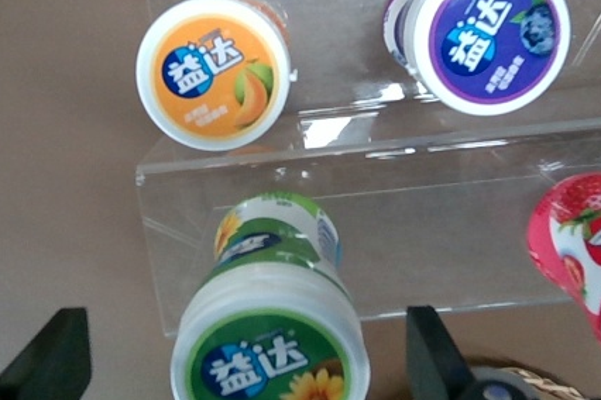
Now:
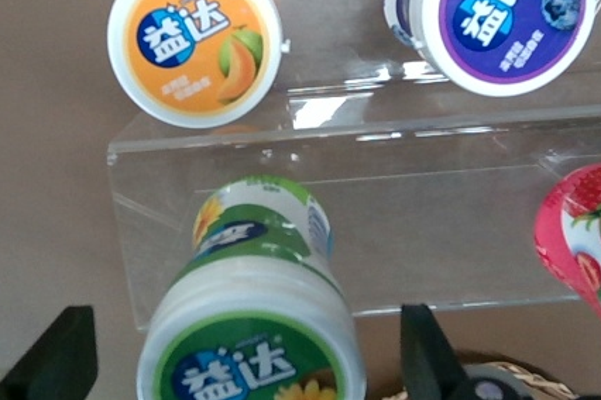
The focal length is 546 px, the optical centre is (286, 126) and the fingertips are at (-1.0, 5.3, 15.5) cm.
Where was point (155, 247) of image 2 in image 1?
[180, 258]
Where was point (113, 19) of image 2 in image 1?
[141, 56]
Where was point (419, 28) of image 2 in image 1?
[412, 57]
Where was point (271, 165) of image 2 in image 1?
[284, 182]
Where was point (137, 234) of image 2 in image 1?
[163, 247]
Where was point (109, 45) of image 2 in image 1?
[137, 79]
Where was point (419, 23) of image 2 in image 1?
[412, 52]
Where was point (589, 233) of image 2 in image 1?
[573, 237]
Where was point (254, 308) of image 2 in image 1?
[270, 306]
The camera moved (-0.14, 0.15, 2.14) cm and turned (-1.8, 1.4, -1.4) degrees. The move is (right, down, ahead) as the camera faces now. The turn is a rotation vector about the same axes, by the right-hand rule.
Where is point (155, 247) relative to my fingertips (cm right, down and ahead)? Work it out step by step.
In image 1: (180, 258)
Lens distortion: small
Corrected for the turn = (180, 258) rotated by (1.8, -1.4, 1.4) degrees = (164, 238)
Disparity in x = 164 - 155 = 9 px, too small to triangulate
Depth: about 20.9 cm
Right of the camera = (x - centre x) * depth / focal length = (155 - 286) * 20.9 / 546 = -5.0 cm
Down from the camera = (y - centre y) * depth / focal length = (247 - 126) * 20.9 / 546 = 4.6 cm
From the fingertips = (right, down, depth) - fingertips = (-5.0, 4.6, 20.9) - (-1.0, 5.3, 15.5) = (-4.0, -0.7, 5.4) cm
Would closing now pinch that exact spot? no
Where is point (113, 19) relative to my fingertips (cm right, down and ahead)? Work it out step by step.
In image 1: (141, 56)
Lens distortion: small
Corrected for the turn = (141, 56) rotated by (1.8, -1.4, 1.4) degrees = (128, 34)
Disparity in x = 128 - 113 = 15 px
Pixels from centre = 128 - 286 = -158 px
Depth = (focal length * move right - pixels from centre * move ahead) / disparity = (546 * (-0.14) - (-158) * 2.14) / 15 = (-76.44 - (-338.12)) / 15 = 261.68 / 15 = 17.4 cm
Right of the camera = (x - centre x) * depth / focal length = (113 - 286) * 17.4 / 546 = -5.5 cm
Down from the camera = (y - centre y) * depth / focal length = (19 - 126) * 17.4 / 546 = -3.4 cm
From the fingertips = (right, down, depth) - fingertips = (-5.5, -3.4, 17.4) - (-1.0, 5.3, 15.5) = (-4.5, -8.7, 1.9) cm
Would closing now pinch that exact spot? no
